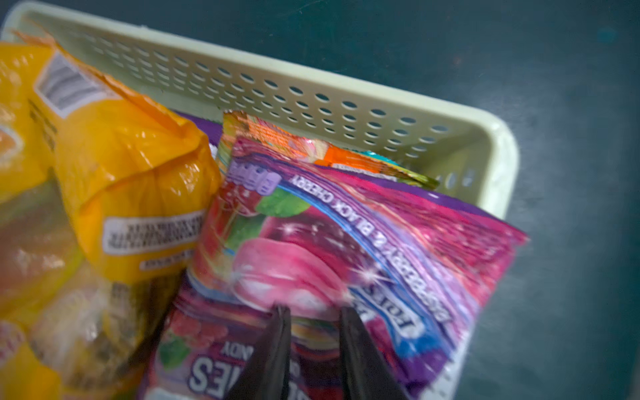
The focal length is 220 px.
fingertip-to-basket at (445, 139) distance = 10 centimeters
